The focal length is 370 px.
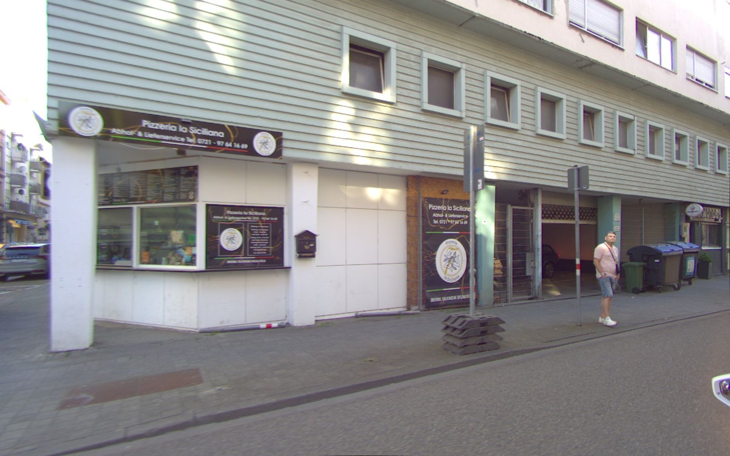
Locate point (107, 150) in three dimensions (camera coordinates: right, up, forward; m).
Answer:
(-4.52, 1.34, 6.52)

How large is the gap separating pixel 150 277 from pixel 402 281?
505 centimetres

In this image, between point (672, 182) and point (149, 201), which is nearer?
point (149, 201)

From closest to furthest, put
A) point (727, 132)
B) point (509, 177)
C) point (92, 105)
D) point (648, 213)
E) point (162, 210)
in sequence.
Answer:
1. point (92, 105)
2. point (162, 210)
3. point (509, 177)
4. point (648, 213)
5. point (727, 132)

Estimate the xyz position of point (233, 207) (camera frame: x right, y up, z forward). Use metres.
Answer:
(-2.41, 0.40, 6.73)

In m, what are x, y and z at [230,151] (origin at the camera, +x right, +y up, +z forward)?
(-2.41, 1.34, 6.56)

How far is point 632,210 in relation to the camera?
1590cm

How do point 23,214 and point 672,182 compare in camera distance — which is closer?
point 672,182

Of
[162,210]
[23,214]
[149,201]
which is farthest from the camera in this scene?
[23,214]

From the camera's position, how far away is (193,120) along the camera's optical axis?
5.84m

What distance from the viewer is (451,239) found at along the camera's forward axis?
8943 mm

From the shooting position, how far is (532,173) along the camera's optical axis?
32.6 ft

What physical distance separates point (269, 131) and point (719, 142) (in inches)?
759

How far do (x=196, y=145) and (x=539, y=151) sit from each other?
27.5ft

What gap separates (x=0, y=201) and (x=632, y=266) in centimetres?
5294

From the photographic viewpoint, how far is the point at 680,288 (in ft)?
37.8

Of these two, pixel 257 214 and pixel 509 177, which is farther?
pixel 509 177

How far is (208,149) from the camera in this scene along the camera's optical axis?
6.35m

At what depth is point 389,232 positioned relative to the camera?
8402mm

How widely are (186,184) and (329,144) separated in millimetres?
2573

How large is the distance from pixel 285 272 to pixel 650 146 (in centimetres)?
1363

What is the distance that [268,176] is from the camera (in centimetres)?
707

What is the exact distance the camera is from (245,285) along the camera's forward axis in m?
6.79
